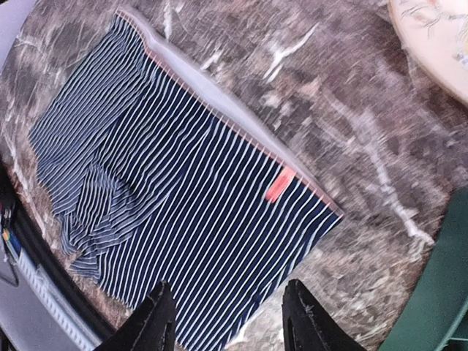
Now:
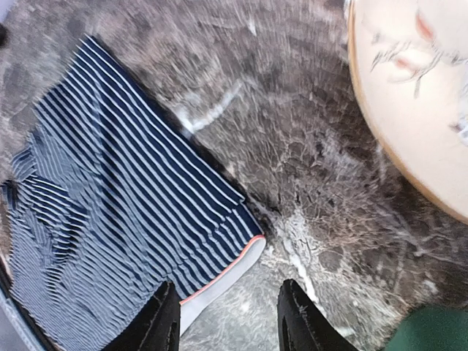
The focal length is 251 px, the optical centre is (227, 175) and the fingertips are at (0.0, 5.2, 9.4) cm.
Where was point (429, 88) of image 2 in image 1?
[436, 33]
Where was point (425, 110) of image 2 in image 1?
[436, 46]
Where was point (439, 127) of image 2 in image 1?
[446, 56]
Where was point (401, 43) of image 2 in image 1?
[416, 5]
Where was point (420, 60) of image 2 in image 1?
[429, 16]
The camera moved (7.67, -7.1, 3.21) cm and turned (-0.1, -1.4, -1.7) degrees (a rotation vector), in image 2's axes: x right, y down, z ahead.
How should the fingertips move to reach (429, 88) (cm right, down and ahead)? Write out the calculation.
Same point in image 1: (436, 33)
Lens distortion: too large to triangulate
Depth by eye ≈ 10.8 cm
Right of the camera ≈ 11.9 cm
Down from the camera ≈ -5.1 cm
From the fingertips = (right, down, depth) − fingertips = (11.9, -5.1, 10.8) − (0.0, 5.2, 9.4) = (11.9, -10.3, 1.4) cm
Between the fingers? no
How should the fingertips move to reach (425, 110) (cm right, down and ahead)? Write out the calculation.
Same point in image 1: (436, 46)
Lens distortion: too large to triangulate
Depth by eye ≈ 11.0 cm
Right of the camera ≈ 11.5 cm
Down from the camera ≈ -3.8 cm
From the fingertips = (right, down, depth) − fingertips = (11.5, -3.8, 11.0) − (0.0, 5.2, 9.4) = (11.5, -9.0, 1.6) cm
Between the fingers? no
